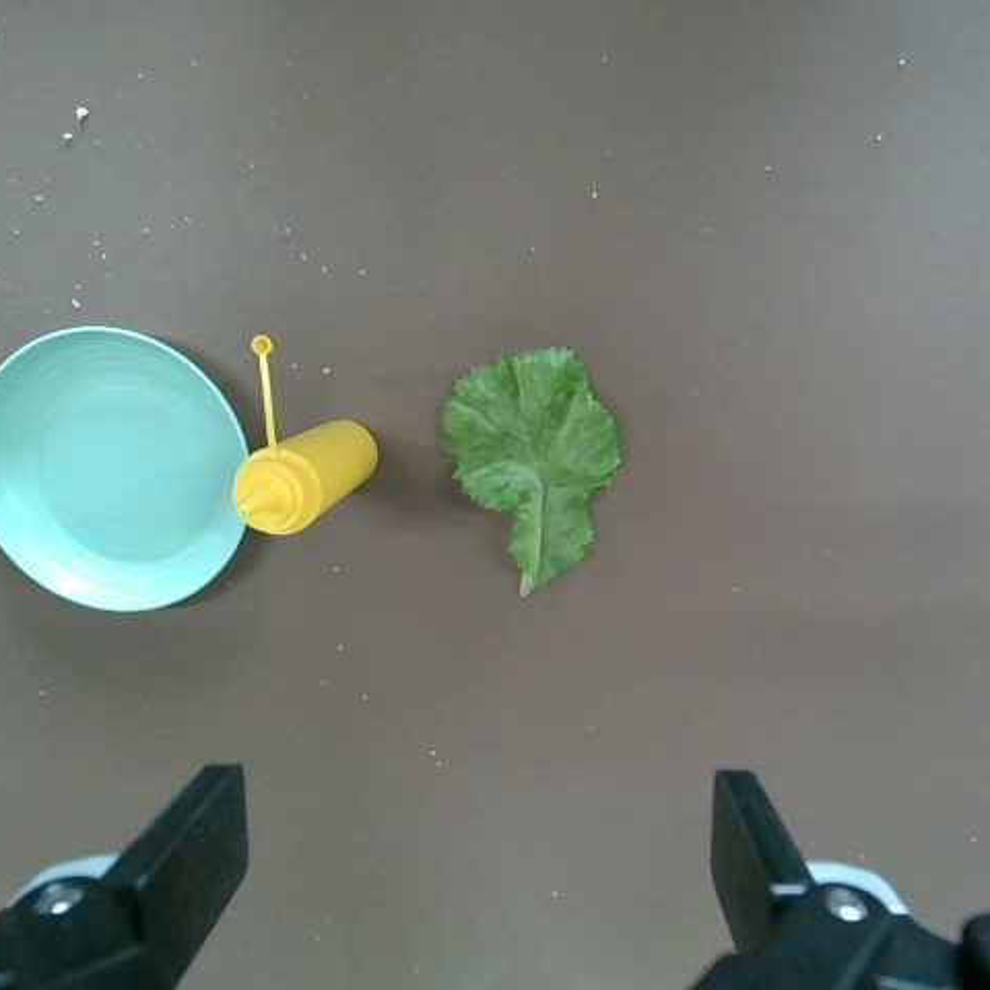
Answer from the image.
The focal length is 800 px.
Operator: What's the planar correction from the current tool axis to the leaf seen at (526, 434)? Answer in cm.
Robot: Right 0.6 centimetres, up 5.9 centimetres
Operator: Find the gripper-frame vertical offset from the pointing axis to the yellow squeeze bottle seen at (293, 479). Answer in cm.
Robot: Up 4.0 centimetres
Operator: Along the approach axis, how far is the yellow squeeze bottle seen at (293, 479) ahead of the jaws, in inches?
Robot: 10.1 inches
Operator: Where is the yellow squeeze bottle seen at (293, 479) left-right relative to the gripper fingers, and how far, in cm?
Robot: Left 11.4 centimetres
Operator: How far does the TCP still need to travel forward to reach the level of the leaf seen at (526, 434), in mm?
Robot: 389 millimetres
